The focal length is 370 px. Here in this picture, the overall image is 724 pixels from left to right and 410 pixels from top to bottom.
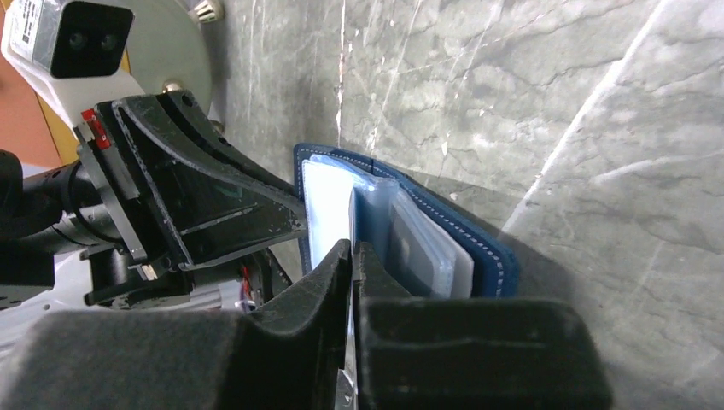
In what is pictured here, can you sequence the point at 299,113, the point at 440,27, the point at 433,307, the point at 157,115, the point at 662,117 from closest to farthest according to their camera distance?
the point at 433,307 → the point at 662,117 → the point at 440,27 → the point at 157,115 → the point at 299,113

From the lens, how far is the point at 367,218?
0.517ft

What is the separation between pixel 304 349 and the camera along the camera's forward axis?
6.2 cm

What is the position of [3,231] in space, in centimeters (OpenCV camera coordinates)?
(-21.9, 1.7, 22.0)

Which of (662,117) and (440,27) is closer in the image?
(662,117)

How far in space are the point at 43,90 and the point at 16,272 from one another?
0.139 metres

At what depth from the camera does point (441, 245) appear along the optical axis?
4.78 inches

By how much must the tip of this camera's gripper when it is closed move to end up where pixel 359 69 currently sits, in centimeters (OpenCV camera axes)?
(0.1, -8.3, 2.9)

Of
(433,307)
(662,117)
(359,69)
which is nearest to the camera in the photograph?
(433,307)

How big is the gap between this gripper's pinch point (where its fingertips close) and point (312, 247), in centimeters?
7.8

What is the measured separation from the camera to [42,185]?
0.225 meters

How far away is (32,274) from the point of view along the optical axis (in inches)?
9.91

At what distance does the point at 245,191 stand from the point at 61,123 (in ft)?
1.011

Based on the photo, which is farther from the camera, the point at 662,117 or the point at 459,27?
the point at 459,27

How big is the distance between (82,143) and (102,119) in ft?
0.056

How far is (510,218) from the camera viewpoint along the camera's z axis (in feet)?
0.380

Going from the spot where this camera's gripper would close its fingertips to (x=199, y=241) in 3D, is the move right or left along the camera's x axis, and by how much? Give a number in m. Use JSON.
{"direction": "left", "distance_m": 0.094}

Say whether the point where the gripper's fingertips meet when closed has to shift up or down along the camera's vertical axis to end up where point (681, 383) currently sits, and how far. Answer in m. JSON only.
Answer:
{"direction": "down", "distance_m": 0.022}

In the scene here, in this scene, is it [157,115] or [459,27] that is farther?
[157,115]

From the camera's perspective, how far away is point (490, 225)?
4.85 inches

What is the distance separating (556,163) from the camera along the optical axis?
0.328ft

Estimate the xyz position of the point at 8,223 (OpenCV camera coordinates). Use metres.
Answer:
(-0.214, 0.012, 0.218)

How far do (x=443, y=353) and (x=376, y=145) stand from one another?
0.491 feet

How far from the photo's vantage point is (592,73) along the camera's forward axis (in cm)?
8.8

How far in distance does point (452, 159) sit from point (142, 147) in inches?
6.48

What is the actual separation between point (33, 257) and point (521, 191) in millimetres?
314

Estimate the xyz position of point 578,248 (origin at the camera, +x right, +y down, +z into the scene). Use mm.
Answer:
(56, 12, 98)
